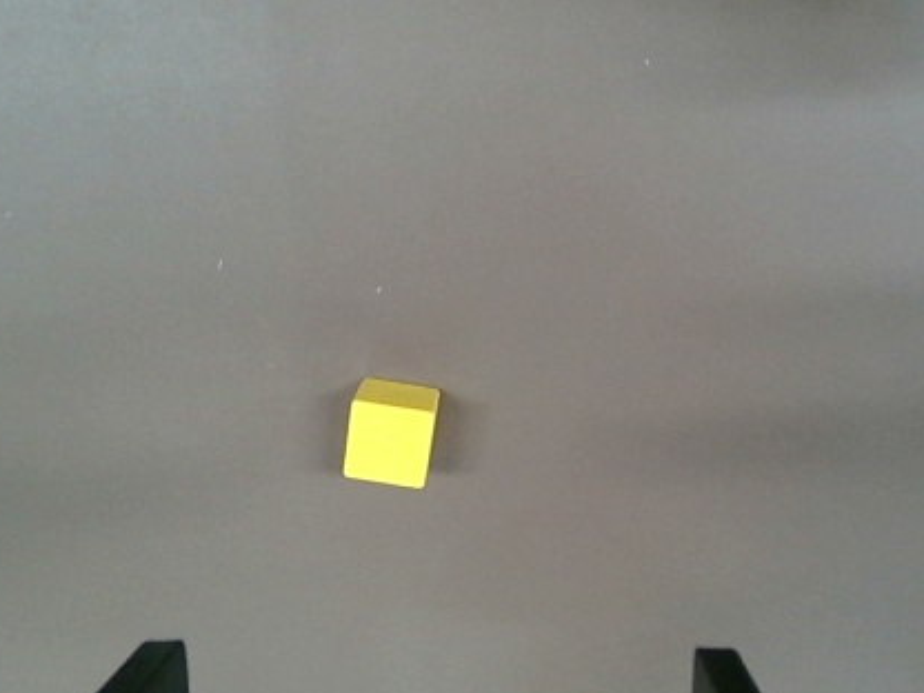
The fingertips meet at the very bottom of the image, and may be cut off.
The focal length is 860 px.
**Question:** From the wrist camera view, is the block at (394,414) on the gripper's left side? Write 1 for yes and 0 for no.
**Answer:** 1

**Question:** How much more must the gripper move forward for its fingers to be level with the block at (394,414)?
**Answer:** 13.2 inches

